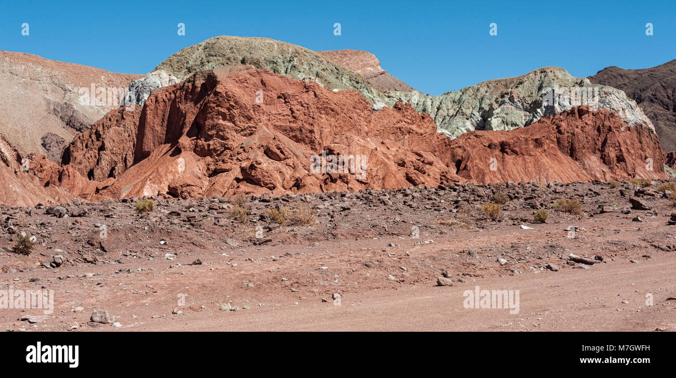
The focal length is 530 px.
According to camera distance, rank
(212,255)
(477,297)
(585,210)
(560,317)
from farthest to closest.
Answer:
1. (585,210)
2. (212,255)
3. (477,297)
4. (560,317)

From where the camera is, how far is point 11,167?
24125 millimetres

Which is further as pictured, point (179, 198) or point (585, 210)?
point (179, 198)

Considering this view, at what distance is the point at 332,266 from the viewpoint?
1098 cm

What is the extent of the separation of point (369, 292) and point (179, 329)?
3.62m

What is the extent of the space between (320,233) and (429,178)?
26937 millimetres

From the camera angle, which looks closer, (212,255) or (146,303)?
(146,303)

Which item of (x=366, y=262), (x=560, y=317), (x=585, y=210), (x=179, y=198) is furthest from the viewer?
(x=179, y=198)

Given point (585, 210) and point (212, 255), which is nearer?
point (212, 255)

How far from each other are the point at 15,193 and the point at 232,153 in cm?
1450

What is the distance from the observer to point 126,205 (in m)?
22.4

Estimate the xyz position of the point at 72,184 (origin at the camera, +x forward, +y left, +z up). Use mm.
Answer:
(37188, 18514, 326)

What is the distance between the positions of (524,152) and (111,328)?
5242 cm

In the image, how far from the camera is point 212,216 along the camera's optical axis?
59.8 ft

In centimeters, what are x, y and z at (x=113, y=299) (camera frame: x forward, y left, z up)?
(877, 370, -181)

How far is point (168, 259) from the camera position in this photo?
13234mm

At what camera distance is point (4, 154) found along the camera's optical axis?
23.6m

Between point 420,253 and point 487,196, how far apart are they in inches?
551

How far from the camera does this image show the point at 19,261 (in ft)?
39.8

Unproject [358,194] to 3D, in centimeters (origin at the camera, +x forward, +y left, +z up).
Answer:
(2673, -100, -29)

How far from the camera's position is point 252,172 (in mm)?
32969

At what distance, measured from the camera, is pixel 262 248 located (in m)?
14.7

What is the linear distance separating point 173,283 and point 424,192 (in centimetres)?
1882
